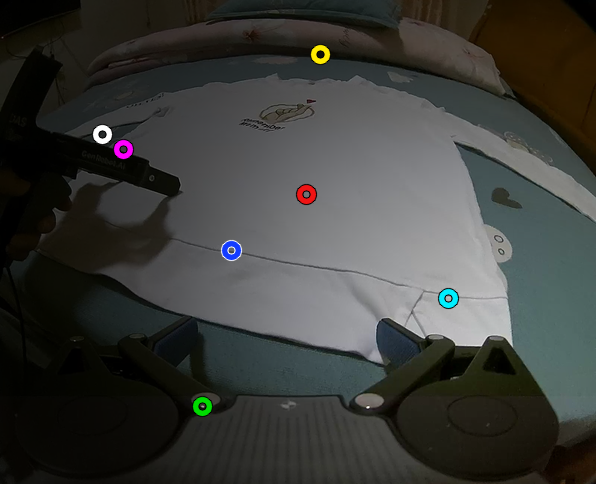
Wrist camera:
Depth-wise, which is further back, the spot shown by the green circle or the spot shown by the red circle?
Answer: The spot shown by the red circle.
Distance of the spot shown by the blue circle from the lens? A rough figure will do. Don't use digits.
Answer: Nineteen centimetres.
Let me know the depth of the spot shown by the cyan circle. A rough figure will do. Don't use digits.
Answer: Sixteen centimetres.
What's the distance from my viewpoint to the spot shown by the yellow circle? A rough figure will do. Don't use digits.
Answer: Seventy-six centimetres.
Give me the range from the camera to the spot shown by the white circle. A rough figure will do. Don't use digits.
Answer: Thirty-seven centimetres.
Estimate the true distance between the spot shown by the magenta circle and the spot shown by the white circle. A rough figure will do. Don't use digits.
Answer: Fourteen centimetres.
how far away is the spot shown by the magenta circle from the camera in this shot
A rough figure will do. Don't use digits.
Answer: Thirty-one centimetres.
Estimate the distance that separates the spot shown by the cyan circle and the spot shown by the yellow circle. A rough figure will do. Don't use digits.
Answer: Ninety-four centimetres.
